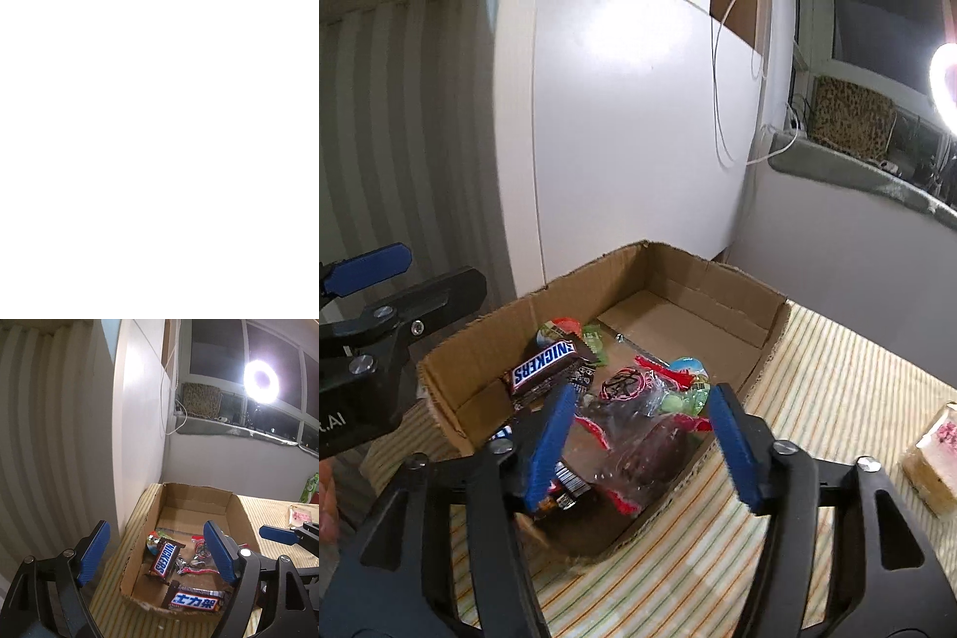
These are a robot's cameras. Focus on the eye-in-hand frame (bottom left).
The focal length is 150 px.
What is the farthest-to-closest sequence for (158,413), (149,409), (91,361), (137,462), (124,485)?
(158,413) → (149,409) → (137,462) → (124,485) → (91,361)

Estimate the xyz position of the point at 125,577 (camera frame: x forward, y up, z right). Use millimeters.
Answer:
(147, -117, -39)

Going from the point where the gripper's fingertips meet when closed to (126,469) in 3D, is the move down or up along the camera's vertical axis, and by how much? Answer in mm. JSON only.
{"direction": "up", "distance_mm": 53}

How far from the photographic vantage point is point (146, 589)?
16.6 cm

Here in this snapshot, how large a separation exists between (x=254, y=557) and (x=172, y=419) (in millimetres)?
770

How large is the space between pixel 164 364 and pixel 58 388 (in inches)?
25.58

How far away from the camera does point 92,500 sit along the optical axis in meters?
0.229

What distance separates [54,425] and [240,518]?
0.363 metres

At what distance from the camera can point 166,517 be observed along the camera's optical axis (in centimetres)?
31.1

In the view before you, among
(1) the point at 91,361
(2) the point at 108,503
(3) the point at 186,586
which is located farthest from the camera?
(2) the point at 108,503

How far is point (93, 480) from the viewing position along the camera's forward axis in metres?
0.211

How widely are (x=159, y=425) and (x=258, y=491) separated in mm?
753

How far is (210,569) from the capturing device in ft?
0.655

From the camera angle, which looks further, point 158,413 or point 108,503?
point 158,413

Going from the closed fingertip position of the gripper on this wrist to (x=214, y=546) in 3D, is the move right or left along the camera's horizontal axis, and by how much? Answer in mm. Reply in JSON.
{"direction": "right", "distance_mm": 39}

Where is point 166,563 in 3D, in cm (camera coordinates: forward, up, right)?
(19.2, -12.0, 1.0)

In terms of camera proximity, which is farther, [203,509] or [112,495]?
[203,509]

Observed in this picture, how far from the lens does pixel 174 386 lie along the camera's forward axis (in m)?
0.778

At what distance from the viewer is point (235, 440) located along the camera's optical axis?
730 millimetres

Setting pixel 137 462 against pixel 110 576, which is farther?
pixel 137 462

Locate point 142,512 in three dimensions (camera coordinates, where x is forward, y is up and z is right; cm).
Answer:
(33.6, -7.6, -3.7)

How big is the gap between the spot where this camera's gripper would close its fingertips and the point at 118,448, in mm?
118

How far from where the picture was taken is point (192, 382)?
1.209 meters

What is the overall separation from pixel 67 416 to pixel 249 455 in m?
0.863

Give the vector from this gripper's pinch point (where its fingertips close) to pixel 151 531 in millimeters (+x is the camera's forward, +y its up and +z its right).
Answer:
(124, -55, -11)

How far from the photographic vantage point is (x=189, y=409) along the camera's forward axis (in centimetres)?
128.3

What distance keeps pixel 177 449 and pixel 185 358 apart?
1.078 m
